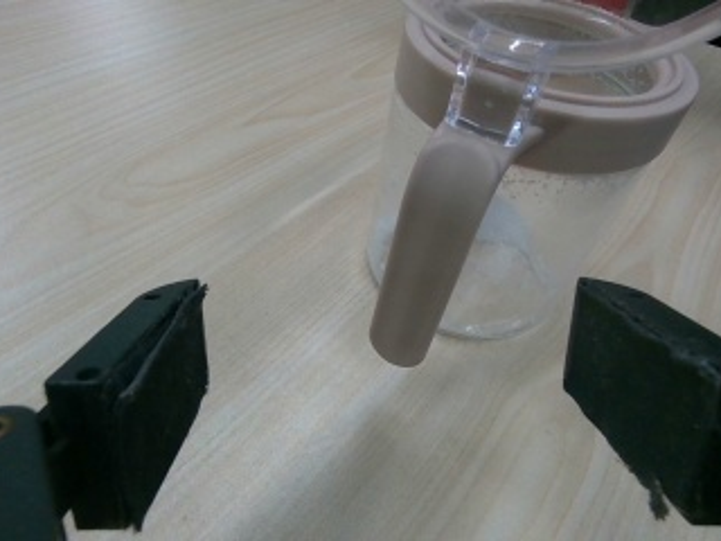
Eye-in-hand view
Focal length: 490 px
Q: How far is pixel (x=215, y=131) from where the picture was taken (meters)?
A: That's 0.250 meters.
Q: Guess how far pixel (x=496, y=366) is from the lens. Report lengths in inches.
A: I'd estimate 6.8 inches.
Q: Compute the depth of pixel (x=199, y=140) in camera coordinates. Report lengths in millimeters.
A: About 243 millimeters from the camera.
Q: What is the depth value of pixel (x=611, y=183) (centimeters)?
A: That's 12.8 centimeters.
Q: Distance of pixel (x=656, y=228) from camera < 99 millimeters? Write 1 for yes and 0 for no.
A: 0
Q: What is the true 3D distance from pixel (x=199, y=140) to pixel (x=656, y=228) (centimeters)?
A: Straight line: 22.8 centimeters.
